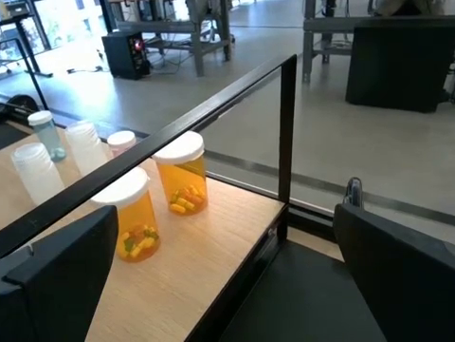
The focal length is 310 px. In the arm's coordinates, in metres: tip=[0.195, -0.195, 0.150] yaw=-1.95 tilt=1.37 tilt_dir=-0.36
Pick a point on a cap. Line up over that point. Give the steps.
Cap: at (183, 150)
Going straight down, the gripper lands: below the image
Gap right in the image ≈ -0.033 m
Gap up in the image ≈ 0.144 m
Image right, in the arm's axes = (cos(yaw), sin(yaw)) = (cos(-1.95), sin(-1.95)) = (-0.370, -0.929)
Image up, in the arm's axes = (-sin(yaw), cos(yaw)) = (0.929, -0.370)
Move = gap right × image right + gap up × image up = -0.033 × (-0.370, -0.929) + 0.144 × (0.929, -0.370) = (0.146, -0.023) m
New position = tip + move = (0.195, -0.195) + (0.146, -0.023) = (0.341, -0.218) m
Length of the move = √(0.146² + (-0.023)²) = 0.148 m
Lined up before the move (within 0.02 m)? 0.148 ≥ 0.02, so no
